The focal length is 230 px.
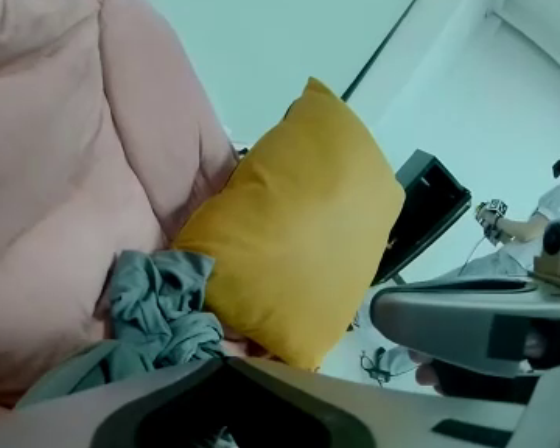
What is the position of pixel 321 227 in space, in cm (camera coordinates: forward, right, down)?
(39.7, 6.8, 0.6)

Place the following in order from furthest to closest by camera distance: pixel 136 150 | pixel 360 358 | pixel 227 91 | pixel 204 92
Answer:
pixel 360 358 → pixel 227 91 → pixel 204 92 → pixel 136 150

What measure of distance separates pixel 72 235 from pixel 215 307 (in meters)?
0.229

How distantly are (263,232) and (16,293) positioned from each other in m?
0.310

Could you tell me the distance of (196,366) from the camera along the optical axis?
0.275ft

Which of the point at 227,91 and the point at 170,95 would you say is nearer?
the point at 170,95

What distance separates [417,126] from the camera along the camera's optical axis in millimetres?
1752

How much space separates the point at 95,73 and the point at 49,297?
274mm

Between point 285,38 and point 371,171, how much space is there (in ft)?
2.253

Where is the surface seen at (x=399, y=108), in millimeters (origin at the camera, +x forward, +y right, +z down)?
(1469, 793, -747)

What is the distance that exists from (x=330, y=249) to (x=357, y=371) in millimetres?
1071

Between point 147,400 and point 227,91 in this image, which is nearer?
point 147,400

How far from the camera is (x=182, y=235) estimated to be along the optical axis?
0.332 meters

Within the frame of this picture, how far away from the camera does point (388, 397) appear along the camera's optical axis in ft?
0.224

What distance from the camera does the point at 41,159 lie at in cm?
14.1

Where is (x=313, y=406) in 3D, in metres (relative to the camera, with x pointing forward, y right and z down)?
(0.063, 0.014, 0.057)

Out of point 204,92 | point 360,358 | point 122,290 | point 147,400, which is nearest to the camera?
point 147,400

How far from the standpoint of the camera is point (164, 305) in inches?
10.78

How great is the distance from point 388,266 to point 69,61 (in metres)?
2.094

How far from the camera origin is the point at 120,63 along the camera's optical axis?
244 millimetres

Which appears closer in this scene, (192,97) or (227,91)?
(192,97)

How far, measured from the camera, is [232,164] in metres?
0.434

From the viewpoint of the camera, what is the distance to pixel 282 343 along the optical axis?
1.285ft
